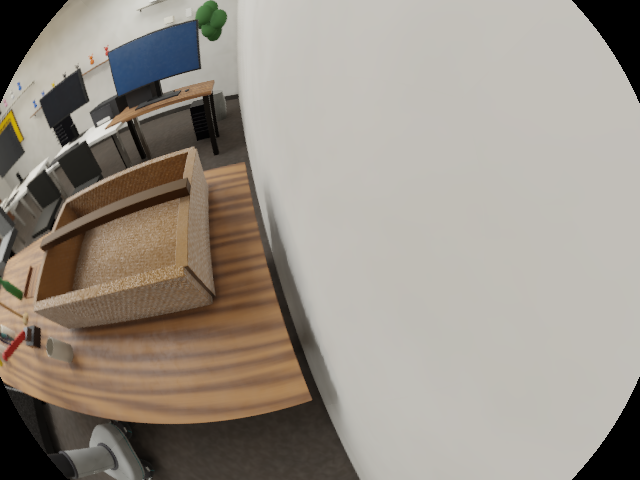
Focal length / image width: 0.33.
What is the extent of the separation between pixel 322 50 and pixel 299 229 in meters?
0.302

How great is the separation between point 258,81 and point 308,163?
53.2 centimetres

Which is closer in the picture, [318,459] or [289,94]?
[289,94]

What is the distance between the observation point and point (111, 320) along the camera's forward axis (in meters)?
0.359

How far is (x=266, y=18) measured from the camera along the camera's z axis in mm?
283

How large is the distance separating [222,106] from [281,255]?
2797 millimetres

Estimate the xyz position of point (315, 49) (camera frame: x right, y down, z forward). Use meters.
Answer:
(-0.005, -0.192, 0.149)

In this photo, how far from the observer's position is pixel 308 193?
0.286 m

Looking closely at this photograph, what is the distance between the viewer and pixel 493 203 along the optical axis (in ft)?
0.197

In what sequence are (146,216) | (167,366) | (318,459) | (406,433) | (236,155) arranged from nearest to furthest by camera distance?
1. (406,433)
2. (167,366)
3. (146,216)
4. (318,459)
5. (236,155)

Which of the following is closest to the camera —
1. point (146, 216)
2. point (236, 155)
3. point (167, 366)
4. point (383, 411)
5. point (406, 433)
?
point (406, 433)

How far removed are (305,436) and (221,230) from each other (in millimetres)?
1151

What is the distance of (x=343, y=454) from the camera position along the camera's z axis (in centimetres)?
73.5

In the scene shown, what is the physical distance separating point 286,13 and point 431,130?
32.6cm

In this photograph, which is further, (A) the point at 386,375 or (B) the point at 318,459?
(B) the point at 318,459

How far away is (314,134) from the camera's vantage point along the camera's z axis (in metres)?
0.213

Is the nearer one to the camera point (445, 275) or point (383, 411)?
point (445, 275)

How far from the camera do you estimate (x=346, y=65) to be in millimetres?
118

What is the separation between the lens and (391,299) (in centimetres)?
14.7

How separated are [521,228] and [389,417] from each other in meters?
0.257

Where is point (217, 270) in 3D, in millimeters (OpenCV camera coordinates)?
(-288, 86, 537)

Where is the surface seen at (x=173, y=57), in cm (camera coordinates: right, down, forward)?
(-139.9, -174.2, 109.1)

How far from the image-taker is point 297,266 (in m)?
0.517
